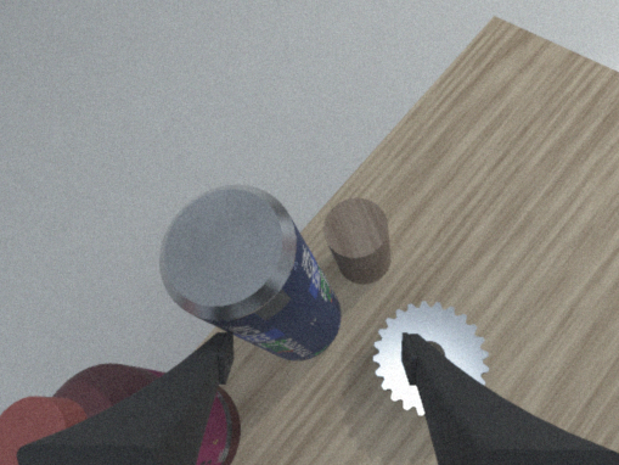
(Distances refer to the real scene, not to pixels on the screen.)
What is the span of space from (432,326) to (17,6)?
492 mm

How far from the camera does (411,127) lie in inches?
12.84

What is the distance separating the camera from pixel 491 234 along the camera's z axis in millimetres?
288

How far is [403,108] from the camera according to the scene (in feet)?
1.095

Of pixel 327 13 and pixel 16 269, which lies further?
pixel 327 13

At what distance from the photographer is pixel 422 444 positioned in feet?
0.832

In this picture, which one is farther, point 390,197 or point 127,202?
point 127,202

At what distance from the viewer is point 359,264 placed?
25.5 centimetres

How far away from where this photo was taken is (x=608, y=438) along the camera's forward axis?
0.238 m

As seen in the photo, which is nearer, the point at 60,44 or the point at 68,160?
the point at 68,160

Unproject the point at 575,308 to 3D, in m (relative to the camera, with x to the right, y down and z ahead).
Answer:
(0.150, 0.043, 0.263)

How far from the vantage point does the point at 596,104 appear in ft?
1.003

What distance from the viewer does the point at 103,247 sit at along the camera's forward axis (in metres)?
0.340

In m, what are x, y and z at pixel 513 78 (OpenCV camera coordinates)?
(0.141, -0.106, 0.325)

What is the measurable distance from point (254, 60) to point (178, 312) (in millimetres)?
207

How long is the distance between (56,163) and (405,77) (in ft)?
0.925

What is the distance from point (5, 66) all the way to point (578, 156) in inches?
18.94
